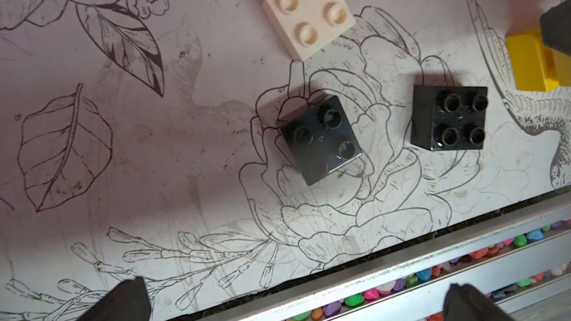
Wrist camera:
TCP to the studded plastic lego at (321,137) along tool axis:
7.1cm
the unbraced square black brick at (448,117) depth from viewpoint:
16.5cm
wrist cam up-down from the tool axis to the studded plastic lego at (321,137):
1.3cm up
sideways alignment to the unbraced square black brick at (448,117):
7.7cm to the right
